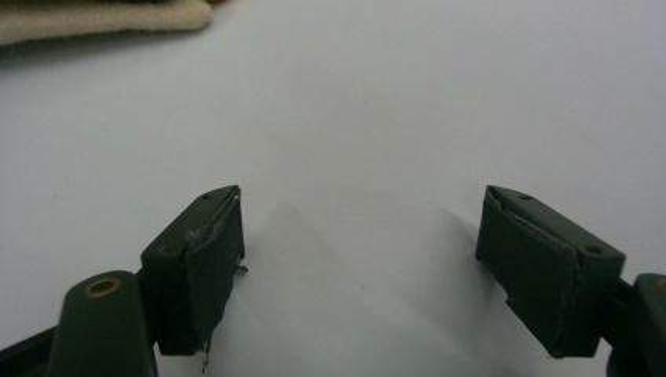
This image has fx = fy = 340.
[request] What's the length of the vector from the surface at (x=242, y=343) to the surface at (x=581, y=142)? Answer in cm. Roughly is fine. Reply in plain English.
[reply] The segment joining the surface at (x=242, y=343) and the surface at (x=581, y=142) has a length of 15 cm.
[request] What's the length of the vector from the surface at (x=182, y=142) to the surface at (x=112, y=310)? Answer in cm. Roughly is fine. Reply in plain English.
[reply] The segment joining the surface at (x=182, y=142) and the surface at (x=112, y=310) has a length of 9 cm.
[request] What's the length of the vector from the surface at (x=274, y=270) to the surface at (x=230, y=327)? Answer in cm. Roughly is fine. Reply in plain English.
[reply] The segment joining the surface at (x=274, y=270) and the surface at (x=230, y=327) has a length of 2 cm.
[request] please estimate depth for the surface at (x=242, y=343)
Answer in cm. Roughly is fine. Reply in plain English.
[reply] The surface at (x=242, y=343) has a depth from the camera of 10 cm.
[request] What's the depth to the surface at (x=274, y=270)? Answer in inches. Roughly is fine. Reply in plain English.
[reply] The surface at (x=274, y=270) is at a depth of 4 in.
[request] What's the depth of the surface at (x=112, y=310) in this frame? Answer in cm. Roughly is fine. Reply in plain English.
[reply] The distance between the lens and the surface at (x=112, y=310) is 5 cm.
